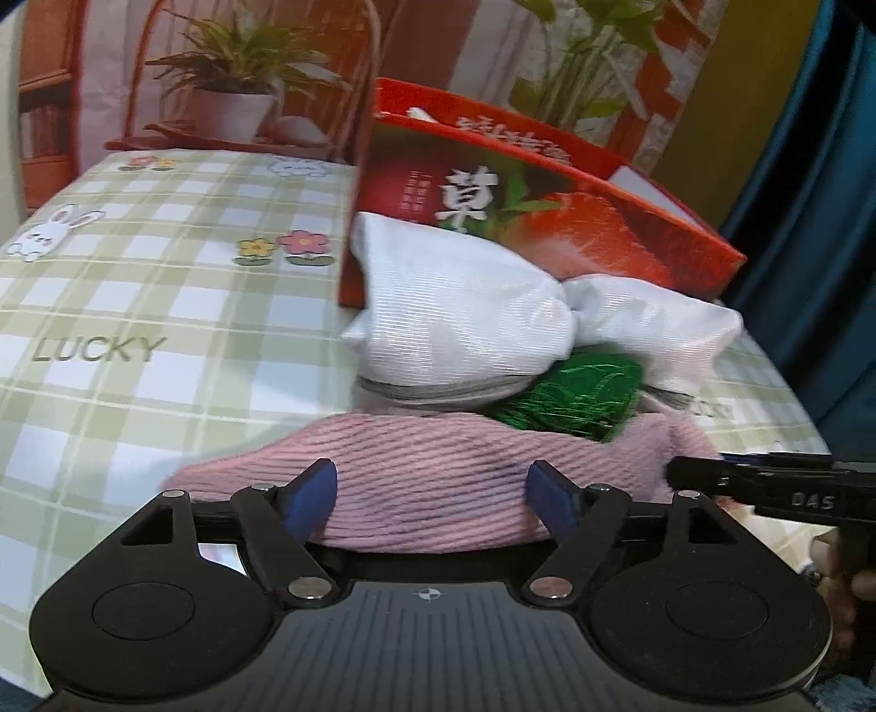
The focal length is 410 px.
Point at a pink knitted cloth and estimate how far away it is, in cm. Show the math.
Position in the image: (438, 471)
Endpoints: (439, 414), (440, 552)
Size in the image = √((440 − 439)² + (552 − 414)²) = 138 px
Actual size ≈ 5.1 cm
Depth = focal length × actual size ÷ size in the image = 410 × 5.1 ÷ 138 = 15.2 cm
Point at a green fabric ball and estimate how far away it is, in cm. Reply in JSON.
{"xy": [581, 400], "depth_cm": 18.9}
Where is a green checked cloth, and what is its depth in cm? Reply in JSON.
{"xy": [136, 307], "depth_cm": 20.1}
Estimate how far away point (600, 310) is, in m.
0.226
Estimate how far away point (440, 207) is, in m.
0.212
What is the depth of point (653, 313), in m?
0.220
